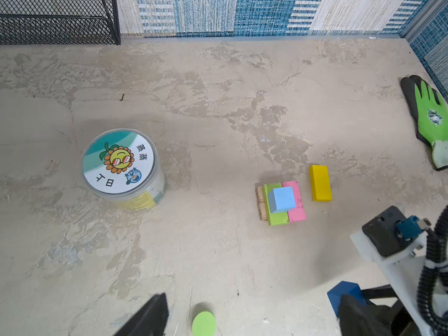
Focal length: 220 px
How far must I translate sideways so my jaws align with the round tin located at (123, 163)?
For the round tin located at (123, 163): 15.0 centimetres to the left.
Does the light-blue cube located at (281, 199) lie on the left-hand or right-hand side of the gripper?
Right.
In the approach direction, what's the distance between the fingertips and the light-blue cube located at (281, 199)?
Close to 19.5 centimetres.
